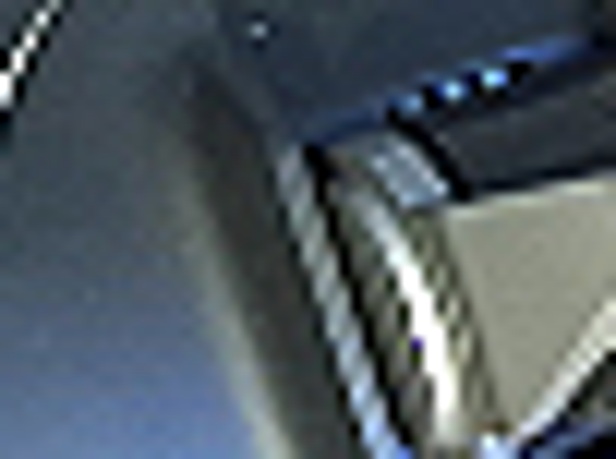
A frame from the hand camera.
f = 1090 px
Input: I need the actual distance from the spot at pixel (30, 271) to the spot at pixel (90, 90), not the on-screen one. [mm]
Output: 68mm.
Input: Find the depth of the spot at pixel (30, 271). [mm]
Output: 394mm.
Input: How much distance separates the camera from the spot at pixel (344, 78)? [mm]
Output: 454mm.
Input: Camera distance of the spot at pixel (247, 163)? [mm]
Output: 388mm.
